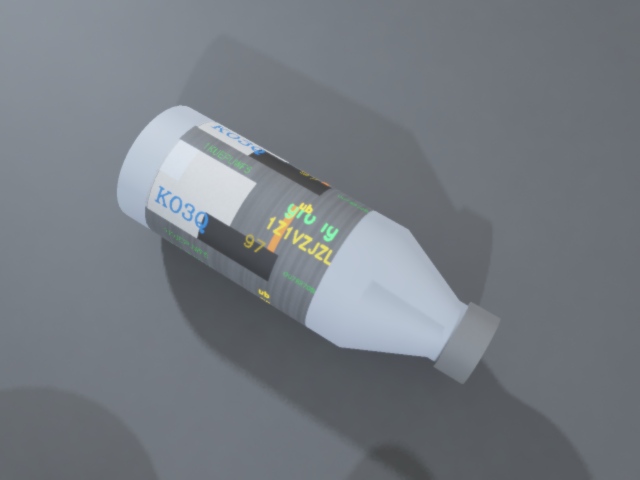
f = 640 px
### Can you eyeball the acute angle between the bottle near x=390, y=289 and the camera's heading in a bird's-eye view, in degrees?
57°

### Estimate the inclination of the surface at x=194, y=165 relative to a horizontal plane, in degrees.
7°

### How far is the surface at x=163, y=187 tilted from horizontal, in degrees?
37°

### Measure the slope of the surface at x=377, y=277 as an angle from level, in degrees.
25°

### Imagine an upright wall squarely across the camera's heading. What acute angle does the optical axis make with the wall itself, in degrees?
24°

